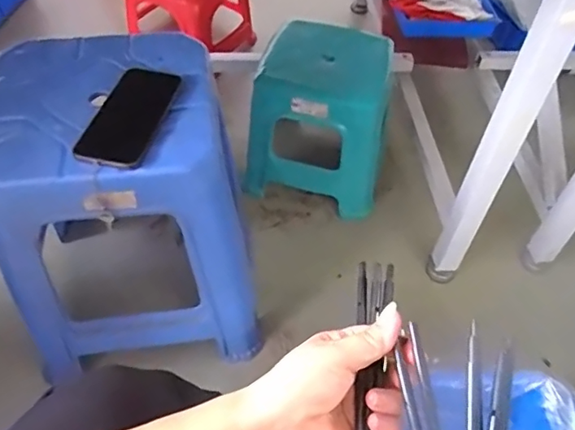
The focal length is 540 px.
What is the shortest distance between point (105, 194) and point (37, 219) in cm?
8.3

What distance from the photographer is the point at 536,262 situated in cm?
101.0

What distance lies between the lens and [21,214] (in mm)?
611

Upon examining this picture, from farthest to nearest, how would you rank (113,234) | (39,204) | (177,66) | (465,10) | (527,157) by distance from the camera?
(465,10) → (113,234) → (527,157) → (177,66) → (39,204)

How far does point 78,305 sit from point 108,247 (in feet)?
0.402

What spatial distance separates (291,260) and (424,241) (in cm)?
27.6

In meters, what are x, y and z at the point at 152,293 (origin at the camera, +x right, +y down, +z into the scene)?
(-0.263, 0.154, 1.056)

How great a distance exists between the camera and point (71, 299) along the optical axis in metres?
1.029

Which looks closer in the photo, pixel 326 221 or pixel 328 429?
pixel 328 429

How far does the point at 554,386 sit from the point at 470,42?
854 millimetres

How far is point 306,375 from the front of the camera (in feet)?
1.135

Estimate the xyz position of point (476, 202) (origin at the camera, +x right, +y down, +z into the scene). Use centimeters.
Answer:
(30.3, -1.9, 84.9)

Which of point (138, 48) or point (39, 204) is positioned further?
point (138, 48)

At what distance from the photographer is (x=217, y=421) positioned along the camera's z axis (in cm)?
33.5

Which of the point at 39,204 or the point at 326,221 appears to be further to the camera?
the point at 326,221

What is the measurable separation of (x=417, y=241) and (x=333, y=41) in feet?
1.405

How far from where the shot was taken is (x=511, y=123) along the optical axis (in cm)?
73.4

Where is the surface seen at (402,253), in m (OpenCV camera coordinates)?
(0.236, 0.078, 1.089)

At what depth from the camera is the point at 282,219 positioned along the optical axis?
43.45 inches

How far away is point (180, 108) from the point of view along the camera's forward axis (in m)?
0.667

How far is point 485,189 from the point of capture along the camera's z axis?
82.8 cm

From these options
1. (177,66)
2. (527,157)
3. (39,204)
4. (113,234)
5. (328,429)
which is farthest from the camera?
(113,234)

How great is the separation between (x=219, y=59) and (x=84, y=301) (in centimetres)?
57.4
